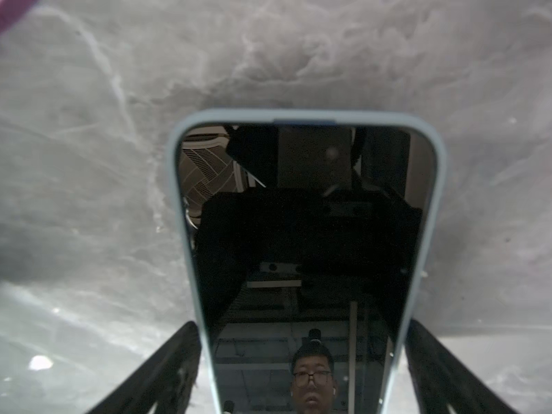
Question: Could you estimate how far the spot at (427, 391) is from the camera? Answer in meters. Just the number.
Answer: 0.079

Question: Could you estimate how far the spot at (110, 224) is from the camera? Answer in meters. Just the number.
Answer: 0.089

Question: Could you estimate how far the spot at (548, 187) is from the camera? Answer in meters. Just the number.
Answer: 0.064

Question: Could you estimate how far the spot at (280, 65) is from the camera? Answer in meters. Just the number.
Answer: 0.062

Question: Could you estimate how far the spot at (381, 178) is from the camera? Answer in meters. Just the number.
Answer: 0.069

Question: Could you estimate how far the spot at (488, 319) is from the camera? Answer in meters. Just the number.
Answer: 0.085

